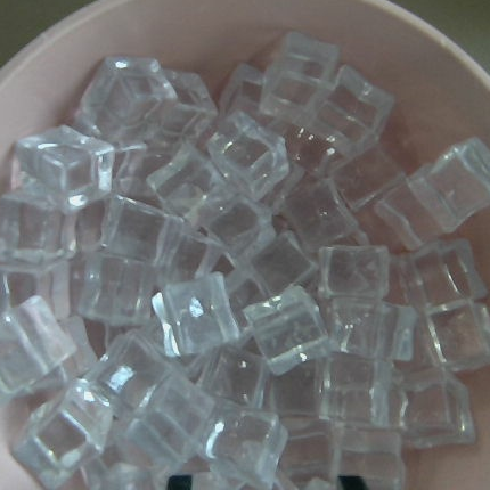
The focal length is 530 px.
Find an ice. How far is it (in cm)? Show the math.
Position in the image: (285, 324)
Edges: (275, 297), (303, 362)
Span in pixels = √((303 − 275)² + (362 − 297)²) = 71 px
True span ≈ 2.7 cm
Distance = focal length × true span / span in pixels = 530 × 2.7 / 71 = 20.2 cm
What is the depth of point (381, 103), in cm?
19.8
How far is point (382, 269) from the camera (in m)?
0.212
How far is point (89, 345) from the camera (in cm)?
19.4
